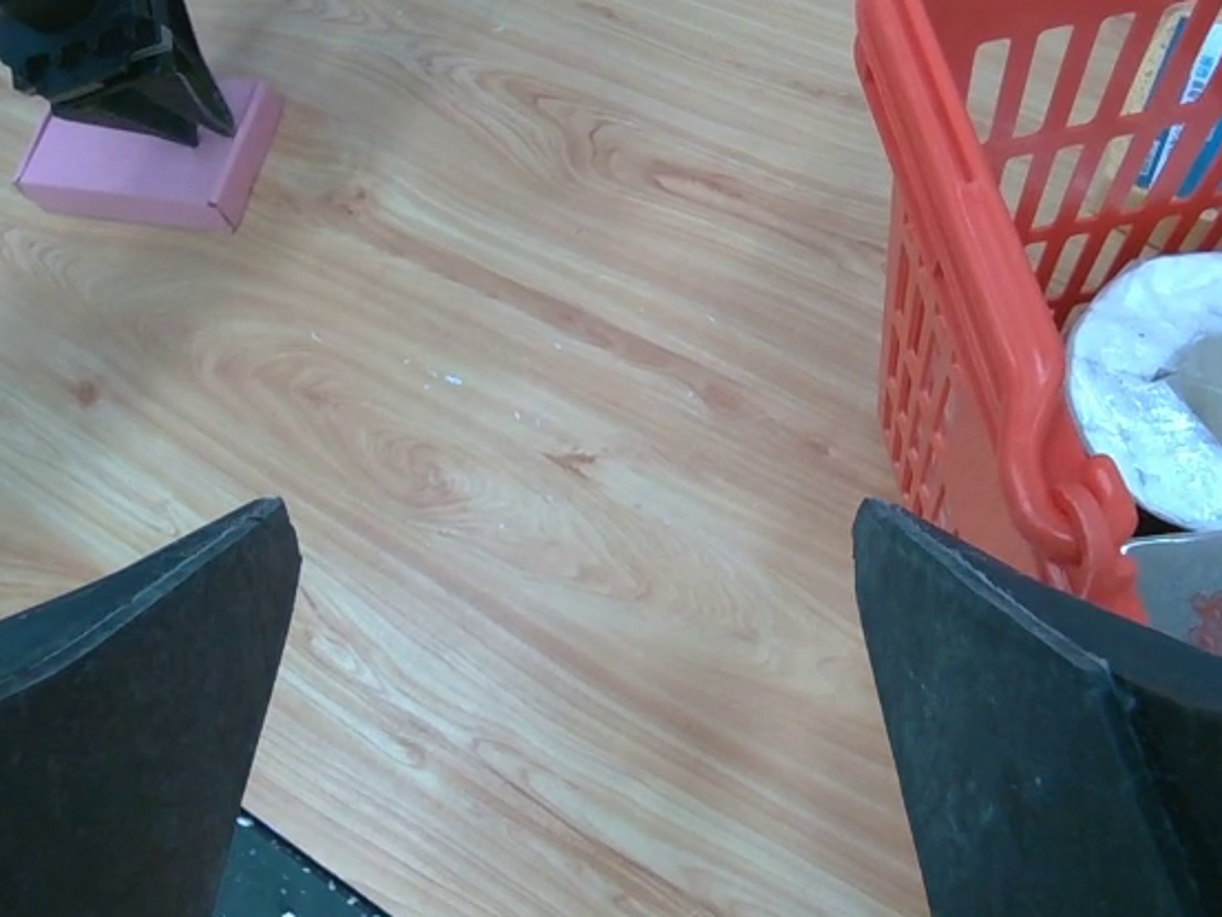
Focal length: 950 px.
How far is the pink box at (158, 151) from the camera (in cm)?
54.8
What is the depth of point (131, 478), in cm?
47.2
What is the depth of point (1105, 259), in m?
0.357
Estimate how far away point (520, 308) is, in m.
0.476
